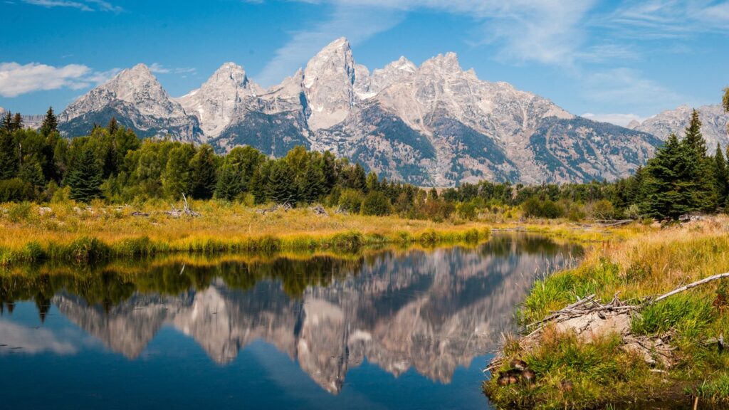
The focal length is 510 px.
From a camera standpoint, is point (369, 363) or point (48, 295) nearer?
point (369, 363)

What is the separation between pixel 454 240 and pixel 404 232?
6856 millimetres

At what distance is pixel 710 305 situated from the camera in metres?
12.5

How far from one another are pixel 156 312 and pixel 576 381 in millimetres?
14769

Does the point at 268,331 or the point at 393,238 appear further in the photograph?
the point at 393,238

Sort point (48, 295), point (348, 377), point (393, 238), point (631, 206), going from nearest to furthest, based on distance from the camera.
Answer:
point (348, 377) < point (48, 295) < point (393, 238) < point (631, 206)

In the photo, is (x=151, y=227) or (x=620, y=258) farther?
(x=151, y=227)

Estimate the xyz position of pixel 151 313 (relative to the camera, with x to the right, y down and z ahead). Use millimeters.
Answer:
(-7879, 4012, 18922)

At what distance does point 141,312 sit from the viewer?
18906 mm

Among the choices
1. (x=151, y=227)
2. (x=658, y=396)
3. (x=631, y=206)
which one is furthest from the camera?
(x=631, y=206)

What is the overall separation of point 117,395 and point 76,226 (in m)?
28.7

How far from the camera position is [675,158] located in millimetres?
43062

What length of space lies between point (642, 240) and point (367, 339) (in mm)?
12686

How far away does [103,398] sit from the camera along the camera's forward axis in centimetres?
1109

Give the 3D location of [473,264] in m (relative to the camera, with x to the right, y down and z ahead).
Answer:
(7.82, 4.26, 36.66)

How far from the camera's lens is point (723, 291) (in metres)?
13.1

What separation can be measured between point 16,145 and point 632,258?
279 ft

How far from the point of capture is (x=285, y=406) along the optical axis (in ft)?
36.5

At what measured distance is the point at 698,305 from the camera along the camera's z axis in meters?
12.3

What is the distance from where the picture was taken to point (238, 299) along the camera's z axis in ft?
72.0

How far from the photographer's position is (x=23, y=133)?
79625mm

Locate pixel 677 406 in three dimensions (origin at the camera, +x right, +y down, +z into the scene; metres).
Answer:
(6.11, 3.94, 9.99)

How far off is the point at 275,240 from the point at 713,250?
30346 millimetres
